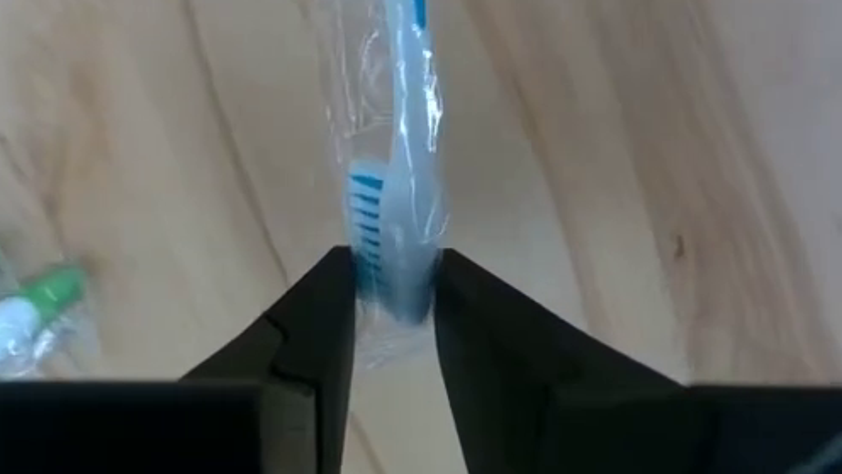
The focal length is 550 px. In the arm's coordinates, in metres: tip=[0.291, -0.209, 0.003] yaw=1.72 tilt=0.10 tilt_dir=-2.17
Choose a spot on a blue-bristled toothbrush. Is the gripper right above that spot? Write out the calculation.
Blue-bristled toothbrush: pixel (396, 192)
Where the gripper would land: (395, 269)
Gap right in the picture ≈ 0.000 m
Gap up in the picture ≈ 0.017 m
Picture right, in the arm's axes = (cos(yaw), sin(yaw)) = (cos(1.72), sin(1.72)) = (-0.149, 0.989)
Picture up, in the arm's axes = (-sin(yaw), cos(yaw)) = (-0.989, -0.149)
Move = gap right * picture right + gap up * picture up = 0.000 * (-0.149, 0.989) + 0.017 * (-0.989, -0.149) = (-0.017, -0.003) m
Goal = tip + move = (0.291, -0.209) + (-0.017, -0.003) = (0.274, -0.212) m
Distance to move = sqrt((-0.017)^2 + (-0.003)^2) = 0.017 m
Lined up (within 0.02 m)? 0.017 < 0.02, so yes
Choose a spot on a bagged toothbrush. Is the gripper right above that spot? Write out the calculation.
Bagged toothbrush: pixel (372, 11)
Where the gripper would land: (395, 269)
Gap right in the picture ≈ -0.005 m
Gap up in the picture ≈ 0.049 m
Picture right, in the arm's axes = (cos(yaw), sin(yaw)) = (cos(1.72), sin(1.72)) = (-0.149, 0.989)
Picture up, in the arm's axes = (-sin(yaw), cos(yaw)) = (-0.989, -0.149)
Move = gap right * picture right + gap up * picture up = -0.005 * (-0.149, 0.989) + 0.049 * (-0.989, -0.149) = (-0.048, -0.012) m
Goal = tip + move = (0.291, -0.209) + (-0.048, -0.012) = (0.243, -0.221) m
Distance to move = sqrt((-0.048)^2 + (-0.012)^2) = 0.049 m
Lined up (within 0.02 m)? 0.049 >= 0.02, so no
